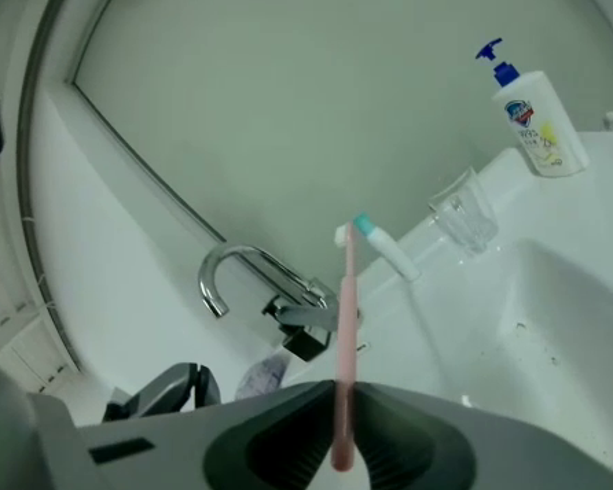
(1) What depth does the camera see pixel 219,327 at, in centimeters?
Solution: 58.0cm
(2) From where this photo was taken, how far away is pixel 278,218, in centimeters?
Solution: 62.4cm
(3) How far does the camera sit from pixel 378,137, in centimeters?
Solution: 47.6cm
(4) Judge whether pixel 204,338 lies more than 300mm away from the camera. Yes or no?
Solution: yes
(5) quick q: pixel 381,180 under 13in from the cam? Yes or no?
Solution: no
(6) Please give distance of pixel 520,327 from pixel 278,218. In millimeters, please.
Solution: 608mm
